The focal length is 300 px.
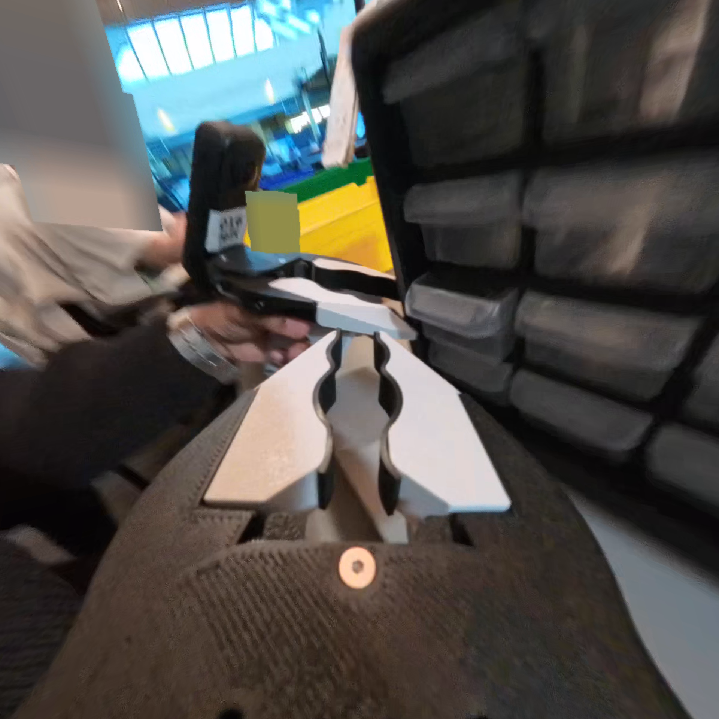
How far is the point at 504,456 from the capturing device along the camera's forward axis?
2.90 inches

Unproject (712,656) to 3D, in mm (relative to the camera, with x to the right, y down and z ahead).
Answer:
(131, 110, 112)

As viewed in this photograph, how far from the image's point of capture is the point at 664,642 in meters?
0.118

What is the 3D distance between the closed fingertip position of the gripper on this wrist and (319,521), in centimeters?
13.0

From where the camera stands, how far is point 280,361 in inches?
9.98

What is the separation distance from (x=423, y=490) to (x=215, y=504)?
0.146 ft

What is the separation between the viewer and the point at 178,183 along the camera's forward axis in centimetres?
427.6

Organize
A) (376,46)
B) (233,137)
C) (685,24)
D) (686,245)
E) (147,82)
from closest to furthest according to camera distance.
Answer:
1. (685,24)
2. (686,245)
3. (376,46)
4. (233,137)
5. (147,82)

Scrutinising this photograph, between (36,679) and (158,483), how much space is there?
0.560ft

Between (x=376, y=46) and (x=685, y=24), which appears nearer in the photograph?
(x=685, y=24)

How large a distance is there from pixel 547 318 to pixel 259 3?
21.057 ft

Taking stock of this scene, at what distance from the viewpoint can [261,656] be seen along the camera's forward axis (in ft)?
0.134

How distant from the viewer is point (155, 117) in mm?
4278

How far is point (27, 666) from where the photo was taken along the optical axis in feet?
0.452

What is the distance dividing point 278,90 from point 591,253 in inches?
243.00

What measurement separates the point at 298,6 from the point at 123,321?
5820 mm

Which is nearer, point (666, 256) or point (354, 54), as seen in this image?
point (666, 256)

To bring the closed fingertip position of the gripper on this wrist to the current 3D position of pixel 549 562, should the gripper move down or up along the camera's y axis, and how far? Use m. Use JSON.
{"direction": "down", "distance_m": 0.051}

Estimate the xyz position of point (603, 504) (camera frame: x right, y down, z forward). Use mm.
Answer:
(128, 76, 158)

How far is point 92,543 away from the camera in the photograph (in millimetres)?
300

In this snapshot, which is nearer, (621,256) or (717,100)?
(717,100)

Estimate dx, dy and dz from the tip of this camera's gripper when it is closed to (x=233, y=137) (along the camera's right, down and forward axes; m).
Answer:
(-0.076, -0.118, 0.028)

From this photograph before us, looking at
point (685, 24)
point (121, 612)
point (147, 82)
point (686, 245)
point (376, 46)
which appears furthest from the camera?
point (147, 82)

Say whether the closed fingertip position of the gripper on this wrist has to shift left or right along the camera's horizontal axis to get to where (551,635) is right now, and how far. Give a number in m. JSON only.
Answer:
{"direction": "right", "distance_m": 0.027}

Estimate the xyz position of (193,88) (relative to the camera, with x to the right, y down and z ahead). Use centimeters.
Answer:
(-235.6, -385.7, 428.8)

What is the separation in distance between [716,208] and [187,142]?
6134 mm

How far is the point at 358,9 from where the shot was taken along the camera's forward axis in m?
1.034
